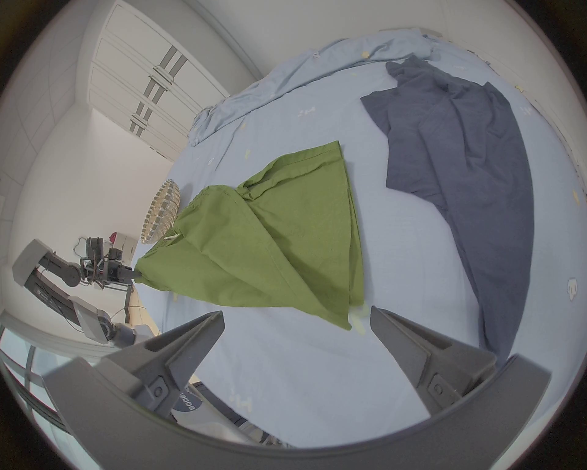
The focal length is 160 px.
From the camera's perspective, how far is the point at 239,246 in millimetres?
255

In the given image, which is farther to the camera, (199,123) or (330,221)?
(199,123)

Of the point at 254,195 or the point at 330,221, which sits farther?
the point at 254,195

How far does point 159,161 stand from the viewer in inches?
70.85

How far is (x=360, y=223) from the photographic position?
19.5 cm

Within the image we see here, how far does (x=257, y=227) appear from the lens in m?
0.25

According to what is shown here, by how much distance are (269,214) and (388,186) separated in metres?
0.19

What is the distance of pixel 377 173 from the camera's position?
206mm

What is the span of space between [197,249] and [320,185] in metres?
0.27

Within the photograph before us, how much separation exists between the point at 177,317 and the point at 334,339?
0.38 m

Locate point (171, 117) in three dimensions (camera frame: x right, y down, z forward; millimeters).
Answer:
(-1232, -1191, 1128)

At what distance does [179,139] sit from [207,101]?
74.4cm

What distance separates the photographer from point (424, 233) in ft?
0.49

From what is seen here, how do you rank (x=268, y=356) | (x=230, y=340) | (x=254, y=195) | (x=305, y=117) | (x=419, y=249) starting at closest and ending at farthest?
1. (x=419, y=249)
2. (x=268, y=356)
3. (x=230, y=340)
4. (x=254, y=195)
5. (x=305, y=117)

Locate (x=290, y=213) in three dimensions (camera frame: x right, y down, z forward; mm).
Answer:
(-4, -35, 247)

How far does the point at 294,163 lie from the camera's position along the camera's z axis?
0.28 m

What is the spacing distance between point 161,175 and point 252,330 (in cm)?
293.8

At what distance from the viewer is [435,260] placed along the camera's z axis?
13.6 cm

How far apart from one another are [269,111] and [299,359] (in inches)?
26.57

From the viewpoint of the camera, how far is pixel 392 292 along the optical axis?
14.9 cm

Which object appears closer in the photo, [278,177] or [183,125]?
[278,177]

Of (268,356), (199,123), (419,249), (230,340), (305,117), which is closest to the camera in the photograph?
(419,249)

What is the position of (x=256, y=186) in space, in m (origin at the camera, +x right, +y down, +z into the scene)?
(-0.072, -0.096, 0.302)
